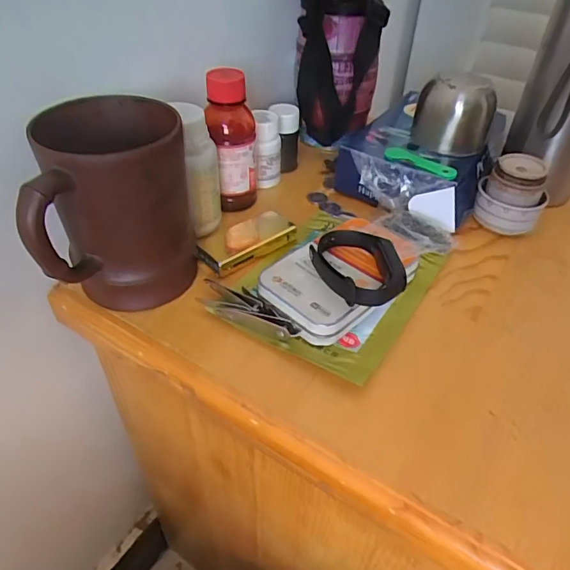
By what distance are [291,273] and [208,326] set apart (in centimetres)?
6.4

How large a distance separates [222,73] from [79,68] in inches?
16.88

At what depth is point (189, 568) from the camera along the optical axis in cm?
63.9

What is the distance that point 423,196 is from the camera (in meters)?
0.367

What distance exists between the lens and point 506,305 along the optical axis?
1.078ft

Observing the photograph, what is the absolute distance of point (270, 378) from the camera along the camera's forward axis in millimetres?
273

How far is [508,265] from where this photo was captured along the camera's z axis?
1.192ft

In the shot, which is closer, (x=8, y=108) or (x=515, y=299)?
(x=515, y=299)

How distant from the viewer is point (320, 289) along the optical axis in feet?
0.990

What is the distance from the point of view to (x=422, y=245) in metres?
0.332

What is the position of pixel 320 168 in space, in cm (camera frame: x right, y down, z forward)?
(3.5, -11.4, 46.0)

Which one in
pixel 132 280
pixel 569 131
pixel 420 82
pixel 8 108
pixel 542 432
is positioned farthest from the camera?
pixel 420 82

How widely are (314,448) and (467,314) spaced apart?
0.480 feet

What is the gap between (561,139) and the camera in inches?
14.89

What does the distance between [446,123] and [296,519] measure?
12.83 inches

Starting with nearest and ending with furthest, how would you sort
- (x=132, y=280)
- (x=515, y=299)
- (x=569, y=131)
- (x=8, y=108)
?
1. (x=132, y=280)
2. (x=515, y=299)
3. (x=569, y=131)
4. (x=8, y=108)

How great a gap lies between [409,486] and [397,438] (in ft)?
0.082

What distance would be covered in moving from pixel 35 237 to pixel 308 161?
0.297 m

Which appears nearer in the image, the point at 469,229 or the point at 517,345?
the point at 517,345

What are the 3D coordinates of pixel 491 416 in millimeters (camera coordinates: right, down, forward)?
(113, 72, 259)

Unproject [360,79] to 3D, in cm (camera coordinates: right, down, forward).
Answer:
(6.8, -18.6, 42.8)

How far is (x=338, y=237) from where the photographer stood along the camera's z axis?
329mm

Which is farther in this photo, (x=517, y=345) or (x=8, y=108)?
(x=8, y=108)
